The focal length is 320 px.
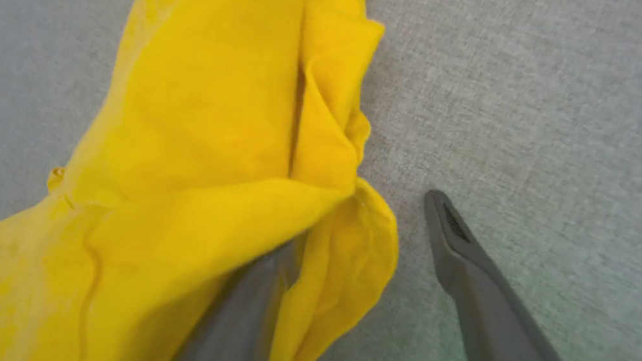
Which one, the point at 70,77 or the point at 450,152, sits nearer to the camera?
the point at 450,152

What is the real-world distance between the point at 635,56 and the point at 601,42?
1.1 cm

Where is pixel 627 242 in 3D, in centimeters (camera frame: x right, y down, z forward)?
(8.6, 1.8, 7.9)

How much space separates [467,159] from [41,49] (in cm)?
21.7

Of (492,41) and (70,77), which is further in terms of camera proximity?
(70,77)

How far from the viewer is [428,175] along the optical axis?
0.323 feet

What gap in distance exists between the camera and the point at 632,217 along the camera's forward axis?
0.259 ft

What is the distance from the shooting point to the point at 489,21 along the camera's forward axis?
0.10 meters

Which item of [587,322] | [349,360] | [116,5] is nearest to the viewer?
[587,322]

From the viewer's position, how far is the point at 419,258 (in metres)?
0.10

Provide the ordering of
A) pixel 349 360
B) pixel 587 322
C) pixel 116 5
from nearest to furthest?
1. pixel 587 322
2. pixel 349 360
3. pixel 116 5

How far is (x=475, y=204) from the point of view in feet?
0.30

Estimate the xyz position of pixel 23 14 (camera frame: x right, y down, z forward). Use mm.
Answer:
(-168, -94, 184)

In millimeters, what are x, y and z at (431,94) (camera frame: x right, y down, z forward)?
(37, -29, 101)

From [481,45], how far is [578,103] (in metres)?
0.04

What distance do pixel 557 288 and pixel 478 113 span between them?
5.6 cm

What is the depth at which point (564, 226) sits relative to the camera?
3.32 inches

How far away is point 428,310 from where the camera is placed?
0.314 feet

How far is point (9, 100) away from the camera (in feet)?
0.58

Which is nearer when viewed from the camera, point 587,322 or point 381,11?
point 587,322

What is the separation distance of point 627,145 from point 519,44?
44 mm

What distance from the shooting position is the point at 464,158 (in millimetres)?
96
